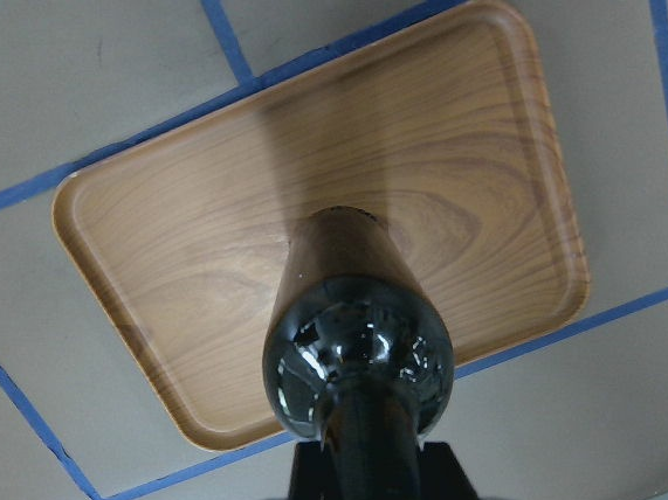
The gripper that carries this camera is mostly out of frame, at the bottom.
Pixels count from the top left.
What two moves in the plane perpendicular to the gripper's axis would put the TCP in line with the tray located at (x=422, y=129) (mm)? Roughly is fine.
right: 43 / up: 132

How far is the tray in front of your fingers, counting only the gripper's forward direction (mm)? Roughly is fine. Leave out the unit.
193

